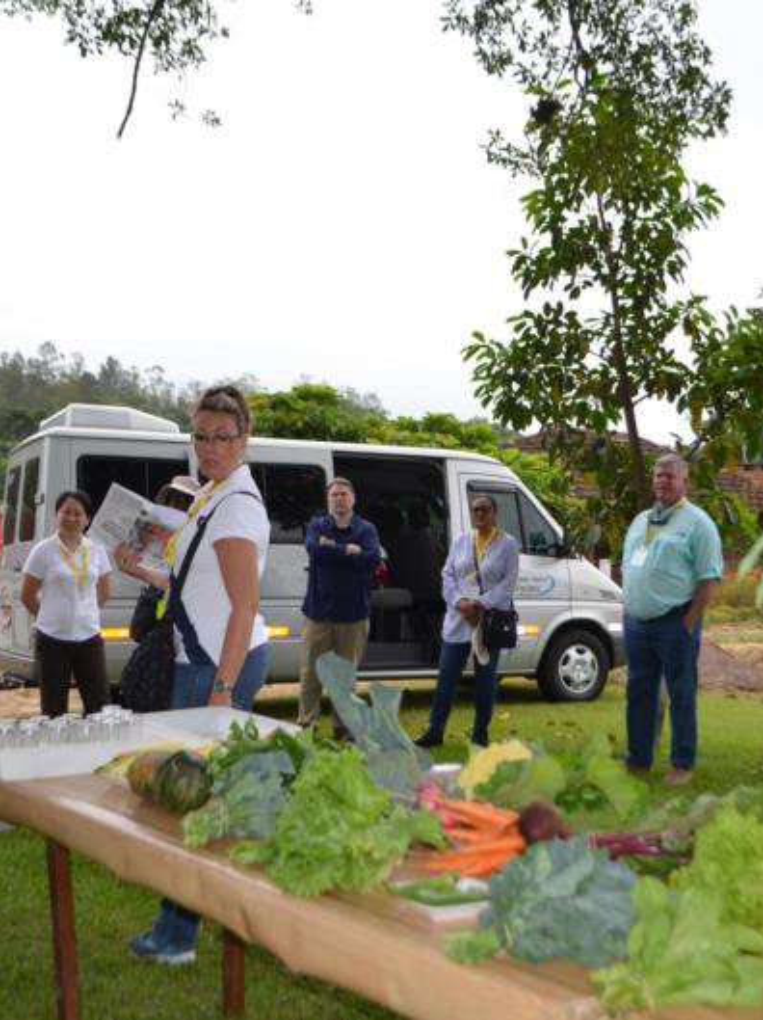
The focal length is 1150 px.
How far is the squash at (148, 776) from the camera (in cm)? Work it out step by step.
Endpoints: (163, 749), (142, 797)
True size ≈ 12.1 cm
Size in pixels = √((163 − 142)² + (797 − 749)²) = 52 px
Distance from the camera = focal length × true size ÷ size in pixels = 1150 × 12.1 ÷ 52 = 267.6 cm
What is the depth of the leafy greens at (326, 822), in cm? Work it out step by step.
Endpoints: (359, 754), (259, 869)
True size ≈ 26.1 cm
Size in pixels = √((359 − 259)² + (869 − 754)²) = 152 px
Distance from the camera = focal length × true size ÷ size in pixels = 1150 × 26.1 ÷ 152 = 197.5 cm
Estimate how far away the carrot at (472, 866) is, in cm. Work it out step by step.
Endpoints: (423, 866), (511, 862)
True size ≈ 15.0 cm
Size in pixels = √((511 − 423)² + (866 − 862)²) = 88 px
Distance from the camera = focal length × true size ÷ size in pixels = 1150 × 15.0 ÷ 88 = 196.0 cm
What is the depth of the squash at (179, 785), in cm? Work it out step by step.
Endpoints: (183, 750), (183, 814)
True size ≈ 13.7 cm
Size in pixels = 814 − 750 = 64 px
Distance from the camera = focal length × true size ÷ size in pixels = 1150 × 13.7 ÷ 64 = 246.2 cm
